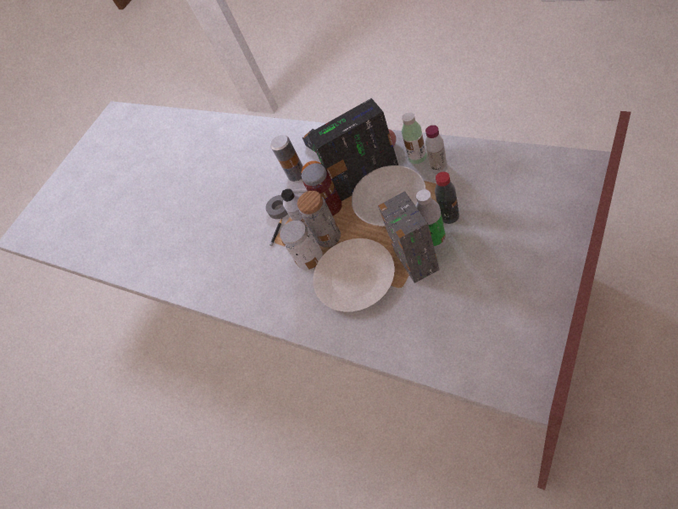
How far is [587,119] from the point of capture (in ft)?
6.614

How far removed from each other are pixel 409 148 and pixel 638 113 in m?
1.199

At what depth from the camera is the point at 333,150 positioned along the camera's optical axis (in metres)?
1.207

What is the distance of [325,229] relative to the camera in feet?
3.979

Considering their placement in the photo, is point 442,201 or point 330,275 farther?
point 330,275

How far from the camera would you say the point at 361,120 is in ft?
3.902

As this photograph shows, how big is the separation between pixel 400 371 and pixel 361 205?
434mm

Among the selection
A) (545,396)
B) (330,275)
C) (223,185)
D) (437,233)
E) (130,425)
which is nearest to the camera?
(545,396)

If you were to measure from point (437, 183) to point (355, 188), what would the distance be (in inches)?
9.72

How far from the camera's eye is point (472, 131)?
7.059 feet

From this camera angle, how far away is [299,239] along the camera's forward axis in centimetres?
116.0

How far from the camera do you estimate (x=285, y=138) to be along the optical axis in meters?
1.332

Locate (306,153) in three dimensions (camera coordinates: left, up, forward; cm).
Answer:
(9.3, 28.9, 147.7)

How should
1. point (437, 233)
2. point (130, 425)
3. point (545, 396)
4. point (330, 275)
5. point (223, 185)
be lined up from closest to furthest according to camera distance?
1. point (545, 396)
2. point (437, 233)
3. point (330, 275)
4. point (223, 185)
5. point (130, 425)

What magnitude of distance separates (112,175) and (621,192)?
1.731m

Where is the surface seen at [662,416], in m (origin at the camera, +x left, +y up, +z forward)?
(-0.883, -0.443, 1.411)

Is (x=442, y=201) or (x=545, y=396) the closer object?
(x=545, y=396)

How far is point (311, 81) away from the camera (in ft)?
8.654

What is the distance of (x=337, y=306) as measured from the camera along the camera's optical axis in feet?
3.802

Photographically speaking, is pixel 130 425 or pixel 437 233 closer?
pixel 437 233

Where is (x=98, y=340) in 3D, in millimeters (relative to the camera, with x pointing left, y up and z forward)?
(987, -353, 2123)

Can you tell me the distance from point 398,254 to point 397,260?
4.7cm

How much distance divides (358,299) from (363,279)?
5.2 cm
